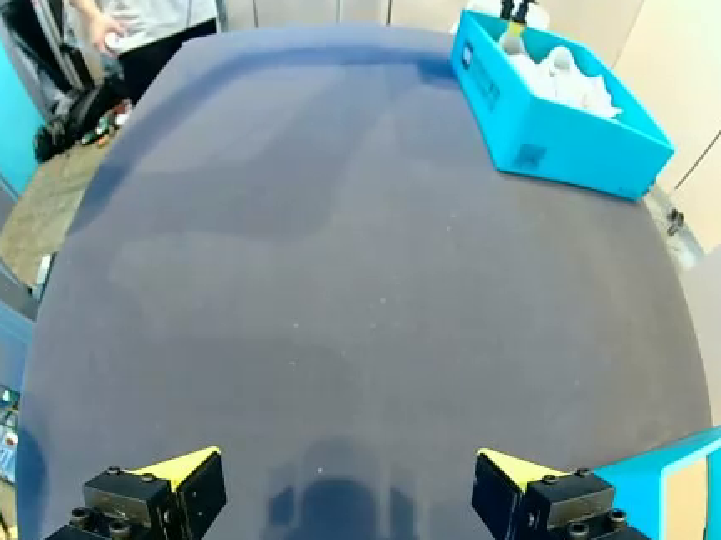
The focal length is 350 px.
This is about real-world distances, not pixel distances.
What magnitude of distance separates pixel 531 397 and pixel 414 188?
0.937 ft

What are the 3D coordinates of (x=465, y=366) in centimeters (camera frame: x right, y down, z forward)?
(10.5, 9.3, 32.7)

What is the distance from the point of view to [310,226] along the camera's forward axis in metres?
0.404

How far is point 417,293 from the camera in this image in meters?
0.366

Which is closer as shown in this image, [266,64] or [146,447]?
[146,447]

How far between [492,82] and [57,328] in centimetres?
69.7

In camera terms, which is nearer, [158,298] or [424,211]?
[158,298]

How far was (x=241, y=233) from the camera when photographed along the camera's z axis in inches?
15.60

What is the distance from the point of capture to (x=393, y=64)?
63.3cm

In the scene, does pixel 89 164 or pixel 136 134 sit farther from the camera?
pixel 89 164

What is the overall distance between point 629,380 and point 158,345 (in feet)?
1.799

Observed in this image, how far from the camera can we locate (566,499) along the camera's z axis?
2.28 inches

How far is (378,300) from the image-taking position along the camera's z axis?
14.15 inches

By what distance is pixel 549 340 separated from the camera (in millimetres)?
346

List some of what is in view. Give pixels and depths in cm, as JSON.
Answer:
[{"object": "shoebox", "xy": [554, 107], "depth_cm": 36.6}]

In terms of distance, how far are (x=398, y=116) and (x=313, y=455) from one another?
1.616 ft

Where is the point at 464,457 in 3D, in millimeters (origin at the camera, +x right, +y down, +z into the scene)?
(98, 169, 281)

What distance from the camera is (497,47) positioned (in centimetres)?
43.0
